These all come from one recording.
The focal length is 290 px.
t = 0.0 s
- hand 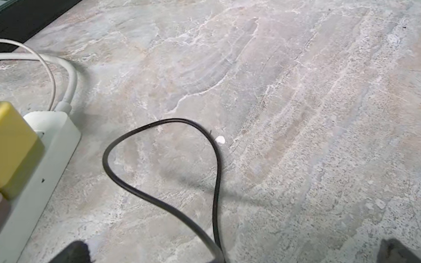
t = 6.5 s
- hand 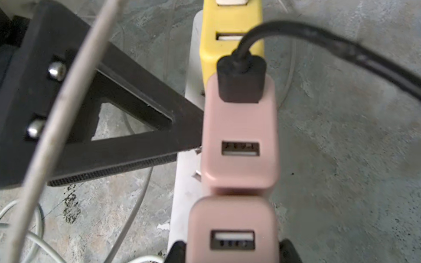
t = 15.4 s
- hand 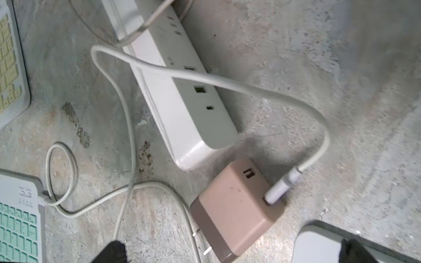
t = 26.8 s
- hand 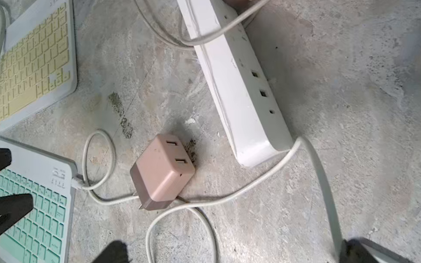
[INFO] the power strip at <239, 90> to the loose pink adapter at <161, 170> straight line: 3.9 inches
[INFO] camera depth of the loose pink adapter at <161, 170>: 9.4 inches
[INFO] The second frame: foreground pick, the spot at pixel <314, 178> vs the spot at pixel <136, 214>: The spot at pixel <314, 178>
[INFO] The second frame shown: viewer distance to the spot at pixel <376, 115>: 7.6 inches
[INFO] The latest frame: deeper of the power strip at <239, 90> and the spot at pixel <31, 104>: The spot at pixel <31, 104>
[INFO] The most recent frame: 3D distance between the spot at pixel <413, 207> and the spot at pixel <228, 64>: 5.1 inches
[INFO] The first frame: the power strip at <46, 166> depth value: 8.9 inches
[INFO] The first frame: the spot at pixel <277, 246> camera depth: 7.5 inches
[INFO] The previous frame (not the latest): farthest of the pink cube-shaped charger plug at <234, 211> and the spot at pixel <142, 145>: The spot at pixel <142, 145>
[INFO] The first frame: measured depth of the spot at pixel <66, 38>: 14.2 inches
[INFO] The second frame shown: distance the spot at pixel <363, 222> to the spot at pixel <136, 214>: 6.0 inches
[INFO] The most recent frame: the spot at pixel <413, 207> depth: 6.4 inches
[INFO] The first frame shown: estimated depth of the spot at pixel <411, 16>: 12.4 inches
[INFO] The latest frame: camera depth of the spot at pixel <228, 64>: 7.2 inches
